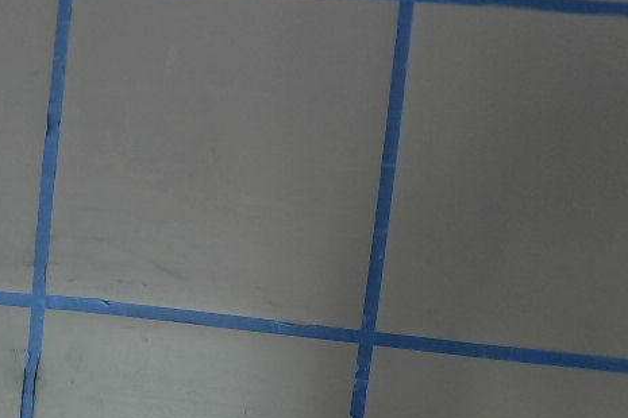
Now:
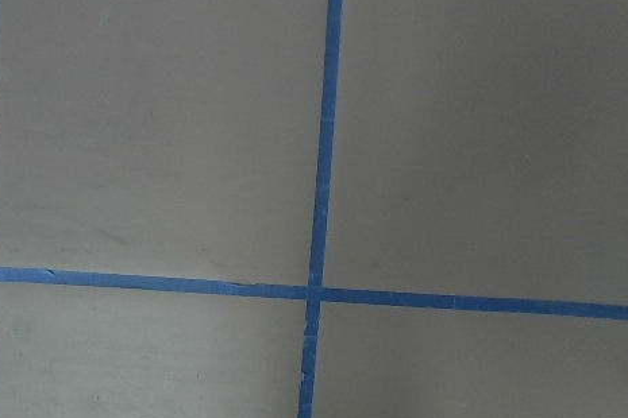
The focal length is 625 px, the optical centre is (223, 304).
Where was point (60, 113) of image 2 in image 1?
[123, 149]
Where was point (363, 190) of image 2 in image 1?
[422, 237]
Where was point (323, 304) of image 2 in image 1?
[376, 348]
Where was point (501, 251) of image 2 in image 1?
[561, 304]
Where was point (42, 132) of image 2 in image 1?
[105, 166]
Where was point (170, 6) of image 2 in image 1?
[237, 48]
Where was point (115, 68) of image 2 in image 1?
[180, 106]
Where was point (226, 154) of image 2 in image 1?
[285, 195]
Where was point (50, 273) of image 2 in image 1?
[105, 303]
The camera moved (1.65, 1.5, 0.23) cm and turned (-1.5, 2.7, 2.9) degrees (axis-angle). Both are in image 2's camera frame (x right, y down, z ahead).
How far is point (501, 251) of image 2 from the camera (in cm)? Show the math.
Match in image 1: (561, 304)
Lens distortion: small
Without the rotation = (561, 304) rotated by (1.5, -2.7, -2.9) degrees = (523, 272)
Shift in x = 523 − 501 = 22 px
Pixels from centre = 523 − 223 = 300 px
Depth = (focal length × move right − pixels from centre × move ahead) ÷ shift = (625 × 1.65 − 300 × 0.23) ÷ 22 = (1031.25 − 69) ÷ 22 = 962.25 ÷ 22 = 43.7 cm
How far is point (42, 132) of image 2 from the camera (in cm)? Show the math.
Match in image 1: (105, 166)
Lens distortion: small
Without the rotation = (105, 166) rotated by (1.5, -2.7, -2.9) degrees = (66, 154)
Shift in x = 66 − 42 = 24 px
Pixels from centre = 66 − 223 = -157 px
Depth = (focal length × move right − pixels from centre × move ahead) ÷ shift = (625 × 1.65 − (-157) × 0.23) ÷ 24 = (1031.25 − (-36.11)) ÷ 24 = 1067.36 ÷ 24 = 44.5 cm
